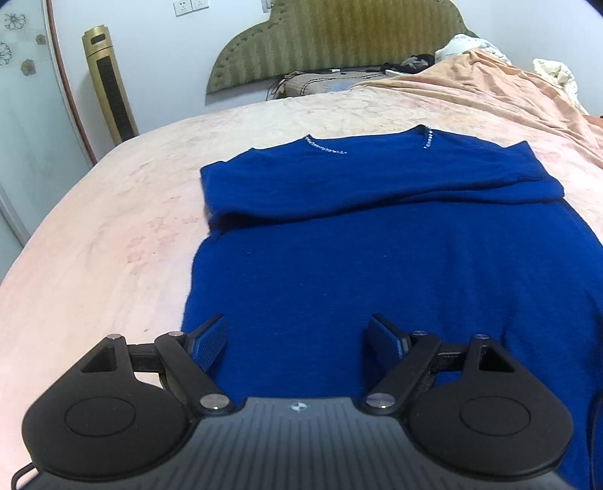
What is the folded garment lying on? The garment is lying on the bed.
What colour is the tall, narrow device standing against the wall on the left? Gold and black
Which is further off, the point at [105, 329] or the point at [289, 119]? Depth comparison of the point at [105, 329] and the point at [289, 119]: the farther is the point at [289, 119].
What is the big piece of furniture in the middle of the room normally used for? Sleeping or resting
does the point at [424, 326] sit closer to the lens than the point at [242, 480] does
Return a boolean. False
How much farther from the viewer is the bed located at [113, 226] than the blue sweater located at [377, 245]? The front-to-back separation from the blue sweater located at [377, 245] back to the bed located at [113, 226] is 9.0cm.
